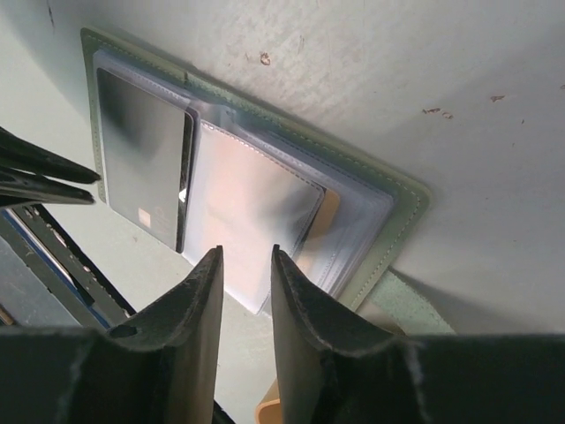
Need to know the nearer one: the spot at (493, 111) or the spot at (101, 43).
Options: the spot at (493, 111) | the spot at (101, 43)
the spot at (493, 111)

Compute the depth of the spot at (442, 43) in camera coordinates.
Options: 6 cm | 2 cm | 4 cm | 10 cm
10 cm

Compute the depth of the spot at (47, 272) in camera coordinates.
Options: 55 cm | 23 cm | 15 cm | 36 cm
36 cm

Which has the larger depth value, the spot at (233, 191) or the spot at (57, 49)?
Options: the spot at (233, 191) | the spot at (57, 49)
the spot at (57, 49)

